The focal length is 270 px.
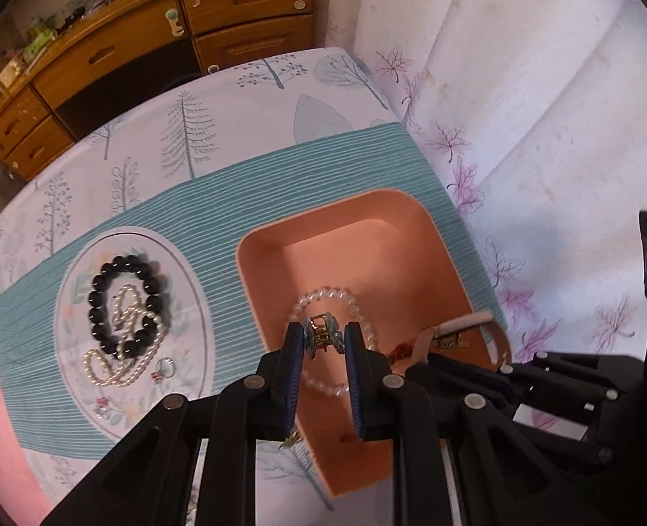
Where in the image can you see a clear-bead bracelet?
(342, 295)

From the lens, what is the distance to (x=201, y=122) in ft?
0.781

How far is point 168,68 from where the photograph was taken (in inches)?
20.26

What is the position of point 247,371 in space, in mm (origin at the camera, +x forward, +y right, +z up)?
(182, -56, -80)

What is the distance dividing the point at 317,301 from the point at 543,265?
0.296 meters

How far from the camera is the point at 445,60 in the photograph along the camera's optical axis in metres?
0.264

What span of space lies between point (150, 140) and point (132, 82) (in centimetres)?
57.9

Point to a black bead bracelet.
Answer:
[99,305]

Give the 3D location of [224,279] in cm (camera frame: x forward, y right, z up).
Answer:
(19.8, -7.6, -1.3)

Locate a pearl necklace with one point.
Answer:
[126,363]

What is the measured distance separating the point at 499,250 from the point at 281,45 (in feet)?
2.492

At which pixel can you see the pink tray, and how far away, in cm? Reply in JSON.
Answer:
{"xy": [262, 297], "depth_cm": 17.2}

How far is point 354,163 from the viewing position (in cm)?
23.1

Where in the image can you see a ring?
[163, 369]

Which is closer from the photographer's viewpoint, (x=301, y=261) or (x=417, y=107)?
(x=301, y=261)

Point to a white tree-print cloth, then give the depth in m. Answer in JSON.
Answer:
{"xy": [157, 125], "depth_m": 0.236}

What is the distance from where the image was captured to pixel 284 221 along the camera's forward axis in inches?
6.48

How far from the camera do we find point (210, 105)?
0.244 metres

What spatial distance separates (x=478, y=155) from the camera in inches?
13.35

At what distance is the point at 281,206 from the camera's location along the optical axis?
216mm

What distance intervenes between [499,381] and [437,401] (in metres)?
0.063

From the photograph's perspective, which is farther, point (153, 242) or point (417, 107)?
point (417, 107)
